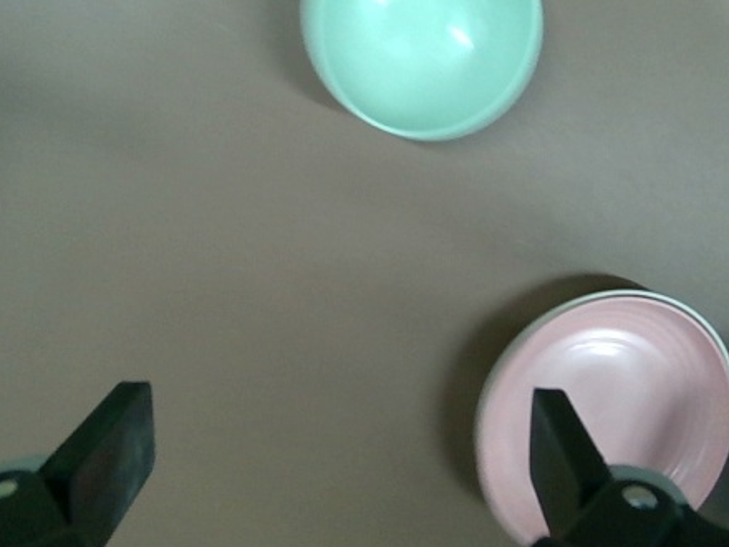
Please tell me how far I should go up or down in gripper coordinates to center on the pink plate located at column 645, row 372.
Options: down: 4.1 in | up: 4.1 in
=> down: 4.1 in
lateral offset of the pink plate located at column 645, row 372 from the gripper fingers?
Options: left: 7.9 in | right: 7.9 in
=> right: 7.9 in
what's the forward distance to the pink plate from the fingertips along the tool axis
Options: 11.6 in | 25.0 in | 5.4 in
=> 11.6 in
